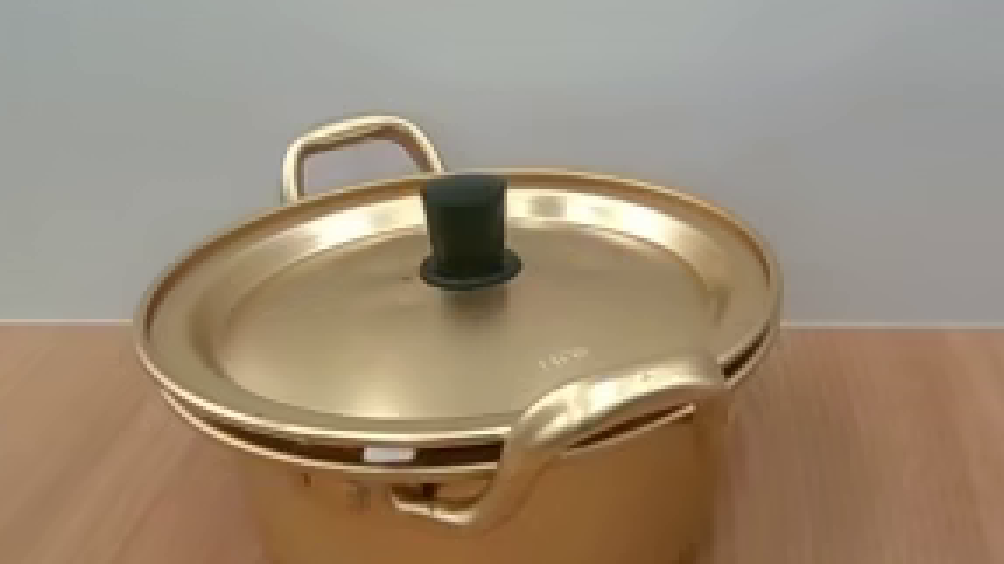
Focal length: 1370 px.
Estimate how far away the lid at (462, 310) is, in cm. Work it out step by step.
Real size ≈ 16.5 cm
Edges: (141, 310), (774, 310)
Size in the image = 774 - 141 = 633 px
Depth = focal length × real size / size in the image = 1370 × 16.5 / 633 = 35.7 cm
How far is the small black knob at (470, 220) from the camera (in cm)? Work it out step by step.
Real size ≈ 3.0 cm
Edges: (470, 176), (470, 289)
Size in the image = 289 - 176 = 113 px
Depth = focal length × real size / size in the image = 1370 × 3.0 / 113 = 36.4 cm
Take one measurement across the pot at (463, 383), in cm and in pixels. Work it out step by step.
Real size ≈ 15.5 cm
Edges: (142, 312), (721, 463)
Size in the image = √((721 - 142)² + (463 - 312)²) = 598 px
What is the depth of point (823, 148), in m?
0.472
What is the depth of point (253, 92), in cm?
47.1
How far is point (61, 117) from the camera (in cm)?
47.8
